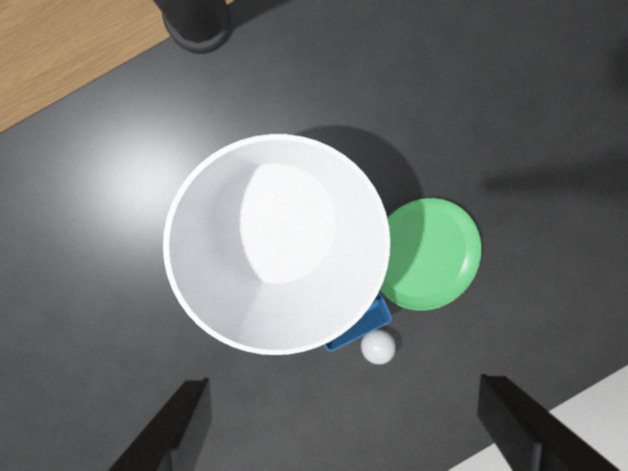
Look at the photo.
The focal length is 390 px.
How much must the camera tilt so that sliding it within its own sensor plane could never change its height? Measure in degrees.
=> 13
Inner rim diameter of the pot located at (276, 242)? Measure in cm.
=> 24.6
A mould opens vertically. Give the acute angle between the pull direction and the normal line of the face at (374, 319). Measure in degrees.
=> 90
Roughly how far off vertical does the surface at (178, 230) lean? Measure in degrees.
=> 7
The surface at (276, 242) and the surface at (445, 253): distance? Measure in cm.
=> 28.6
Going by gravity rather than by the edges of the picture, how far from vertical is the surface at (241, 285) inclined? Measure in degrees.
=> 10
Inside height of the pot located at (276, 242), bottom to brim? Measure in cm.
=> 17.5
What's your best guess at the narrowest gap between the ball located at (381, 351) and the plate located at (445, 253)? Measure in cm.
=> 4.8
